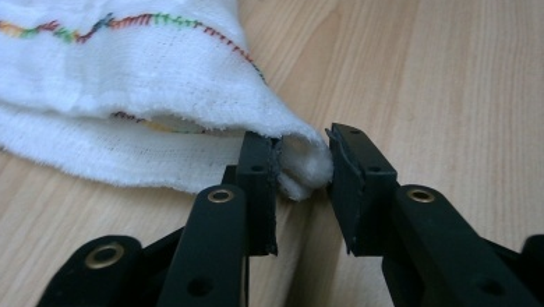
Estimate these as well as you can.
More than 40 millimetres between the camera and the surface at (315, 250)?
Yes
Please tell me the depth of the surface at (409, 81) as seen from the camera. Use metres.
0.13 metres
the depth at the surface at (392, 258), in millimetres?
71 millimetres
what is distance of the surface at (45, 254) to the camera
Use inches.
4 inches
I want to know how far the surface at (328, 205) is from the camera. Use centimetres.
11 centimetres
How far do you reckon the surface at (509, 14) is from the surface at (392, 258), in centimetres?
16 centimetres
